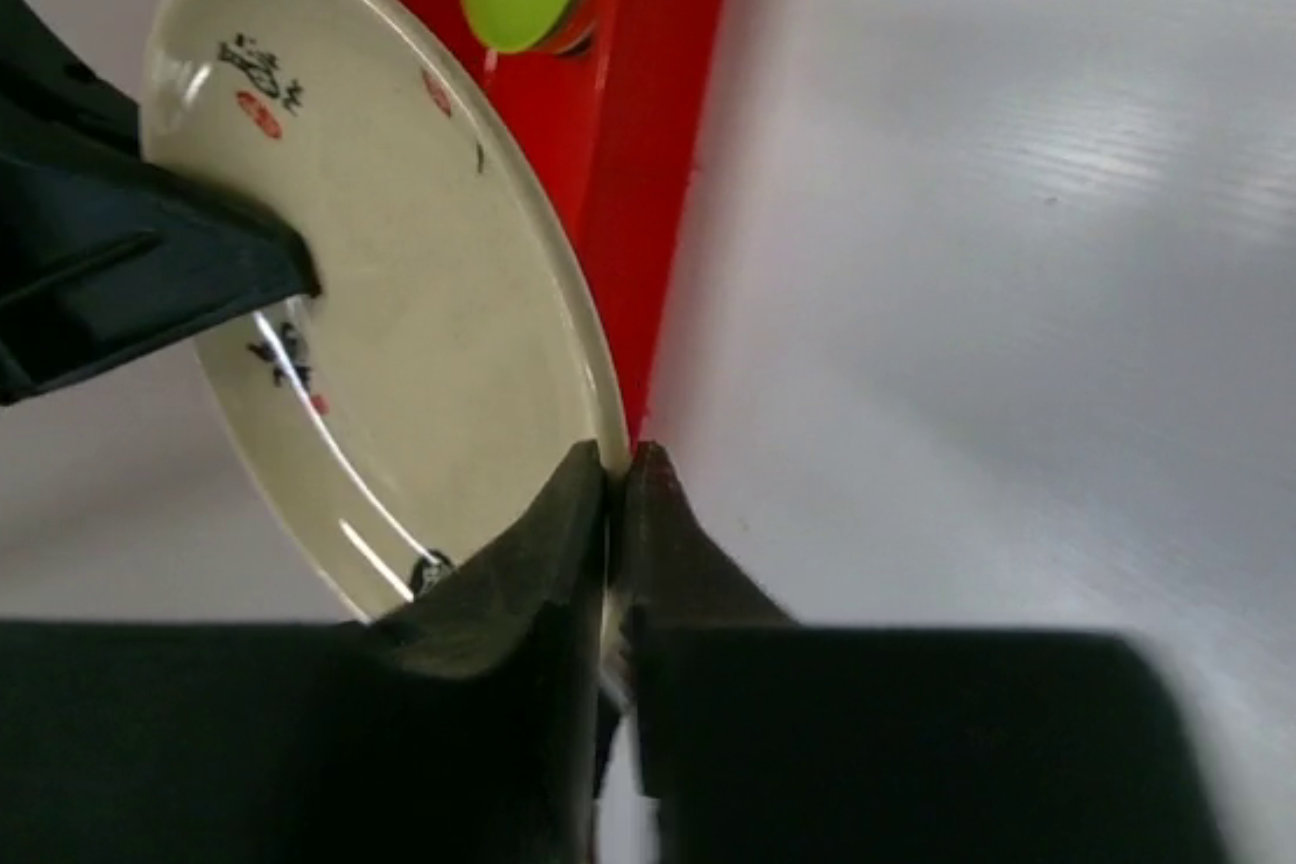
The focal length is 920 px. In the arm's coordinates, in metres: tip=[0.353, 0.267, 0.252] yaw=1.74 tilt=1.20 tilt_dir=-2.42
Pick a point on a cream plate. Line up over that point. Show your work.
Cream plate: pixel (400, 407)
Where the gripper would land: (1235, 425)
Error right in the image ≈ -0.072 m
Error up in the image ≈ 0.007 m
Image right, in the arm's axes = (cos(yaw), sin(yaw)) = (cos(1.74), sin(1.74)) = (-0.168, 0.986)
Image up, in the arm's axes = (-sin(yaw), cos(yaw)) = (-0.986, -0.168)
Move = error right × image right + error up × image up = -0.072 × (-0.168, 0.986) + 0.007 × (-0.986, -0.168) = (0.005, -0.072) m
Goal = tip + move = (0.353, 0.267) + (0.005, -0.072) = (0.358, 0.195) m
Distance to move = √(0.005² + (-0.072)²) = 0.072 m
Lined up before the move (within 0.02 m)? 0.072 ≥ 0.02, so no
